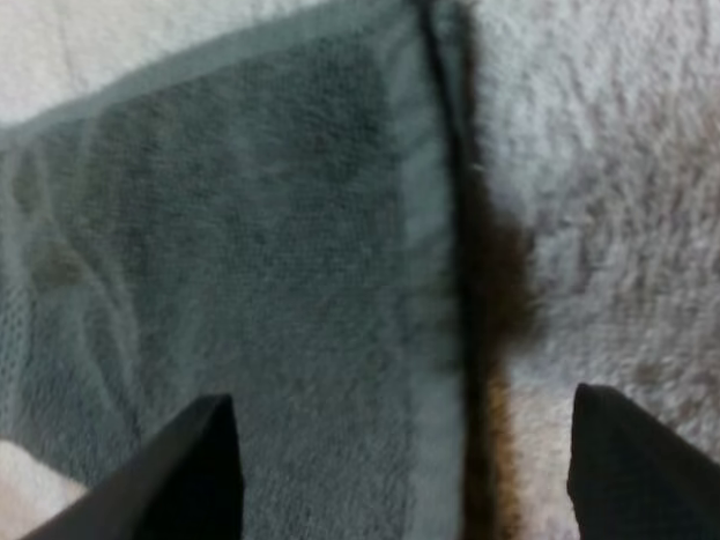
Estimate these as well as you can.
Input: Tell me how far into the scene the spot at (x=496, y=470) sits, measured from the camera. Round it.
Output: 16 centimetres
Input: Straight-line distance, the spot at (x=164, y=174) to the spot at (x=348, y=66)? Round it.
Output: 9 centimetres
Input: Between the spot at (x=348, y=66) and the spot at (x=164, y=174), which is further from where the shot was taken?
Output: The spot at (x=164, y=174)
